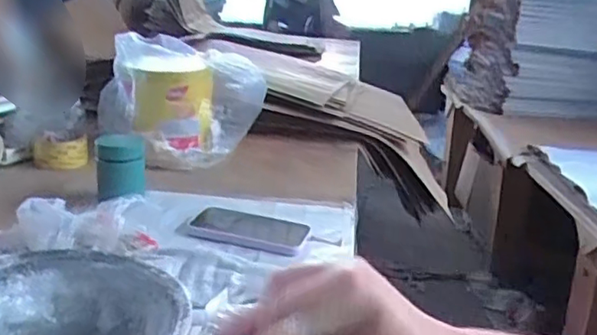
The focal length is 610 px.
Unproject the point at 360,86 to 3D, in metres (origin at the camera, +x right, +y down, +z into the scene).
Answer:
(0.174, -0.226, 1.712)

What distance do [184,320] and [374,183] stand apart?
0.95 metres

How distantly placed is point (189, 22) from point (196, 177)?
189.7 centimetres

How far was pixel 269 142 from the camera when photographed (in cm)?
122.5

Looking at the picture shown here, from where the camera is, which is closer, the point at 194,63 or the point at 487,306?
the point at 194,63

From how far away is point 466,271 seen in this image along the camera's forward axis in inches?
90.22

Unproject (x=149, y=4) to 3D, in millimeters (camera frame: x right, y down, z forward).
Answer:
(-636, -698, 2614)

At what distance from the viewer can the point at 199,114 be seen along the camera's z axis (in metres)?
1.06

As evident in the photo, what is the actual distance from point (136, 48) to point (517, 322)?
1422 millimetres

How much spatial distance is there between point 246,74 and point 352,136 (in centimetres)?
26.0

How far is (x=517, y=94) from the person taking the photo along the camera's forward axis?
7.434ft

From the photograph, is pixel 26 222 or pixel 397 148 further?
pixel 397 148

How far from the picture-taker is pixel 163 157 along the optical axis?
1031 mm

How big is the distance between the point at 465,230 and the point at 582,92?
67.3 cm

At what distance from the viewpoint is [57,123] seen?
1098 millimetres

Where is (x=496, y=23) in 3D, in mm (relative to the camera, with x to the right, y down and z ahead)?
(818, -597, 2532)

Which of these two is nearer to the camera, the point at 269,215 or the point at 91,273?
the point at 91,273

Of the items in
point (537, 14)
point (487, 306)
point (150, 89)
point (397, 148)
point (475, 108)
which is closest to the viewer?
point (150, 89)

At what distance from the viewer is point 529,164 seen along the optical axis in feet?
5.65

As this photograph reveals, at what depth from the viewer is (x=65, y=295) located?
0.56m

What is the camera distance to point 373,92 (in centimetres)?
173.7

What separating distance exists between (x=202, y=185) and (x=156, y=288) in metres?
0.53

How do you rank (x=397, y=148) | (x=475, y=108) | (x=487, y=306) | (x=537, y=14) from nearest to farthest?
1. (x=397, y=148)
2. (x=487, y=306)
3. (x=537, y=14)
4. (x=475, y=108)
